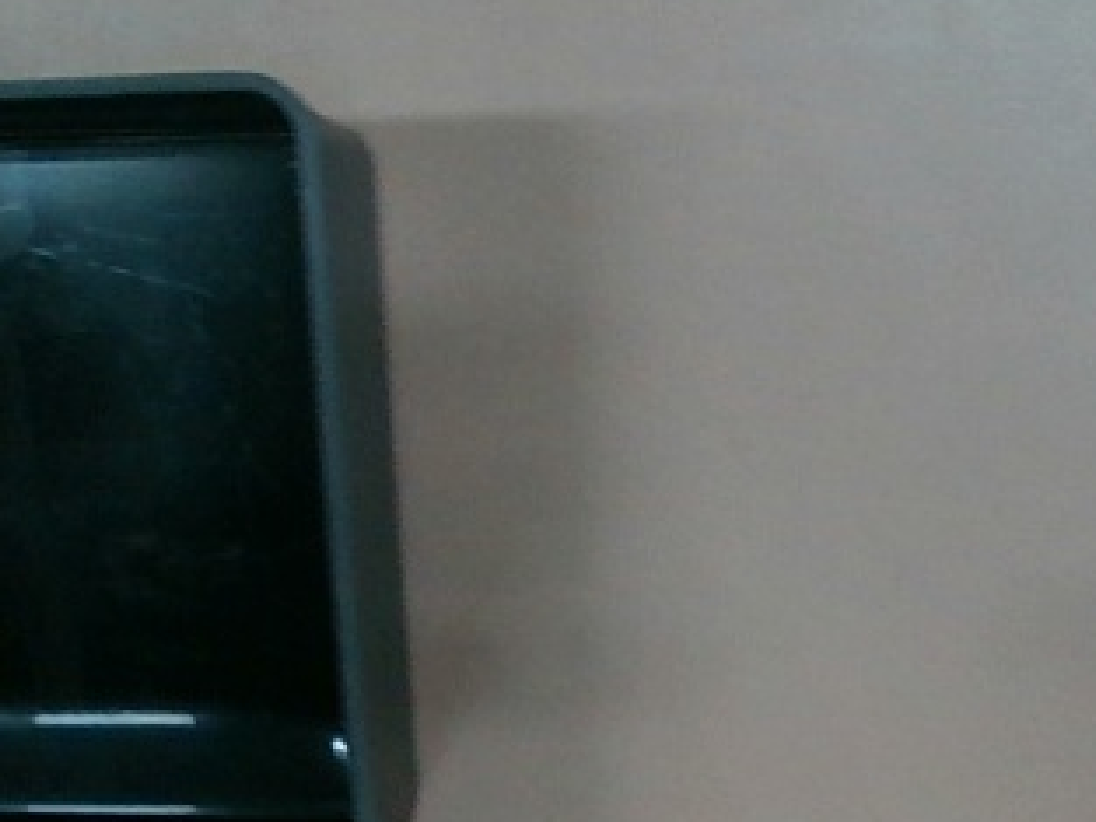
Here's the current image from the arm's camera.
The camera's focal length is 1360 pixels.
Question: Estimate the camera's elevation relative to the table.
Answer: 0.403 m

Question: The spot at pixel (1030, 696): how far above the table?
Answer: 0.000 m

